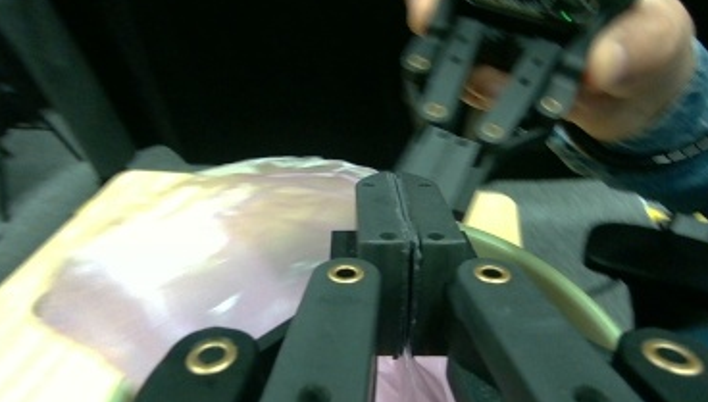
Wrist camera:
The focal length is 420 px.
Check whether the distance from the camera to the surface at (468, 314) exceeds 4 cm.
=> Yes
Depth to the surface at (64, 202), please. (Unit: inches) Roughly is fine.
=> Roughly 69 in
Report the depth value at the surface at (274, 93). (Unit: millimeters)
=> Roughly 1319 mm
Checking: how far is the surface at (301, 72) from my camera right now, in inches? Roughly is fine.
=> Roughly 49 in
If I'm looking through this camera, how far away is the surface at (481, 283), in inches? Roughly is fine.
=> Roughly 3 in
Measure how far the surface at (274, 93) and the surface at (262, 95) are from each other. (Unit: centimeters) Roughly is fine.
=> Roughly 4 cm
